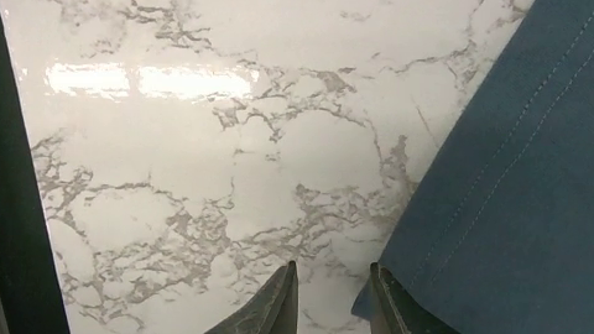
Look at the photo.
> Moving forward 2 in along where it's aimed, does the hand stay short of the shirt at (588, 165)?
No.
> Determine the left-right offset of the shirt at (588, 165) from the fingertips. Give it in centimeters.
right by 7.9
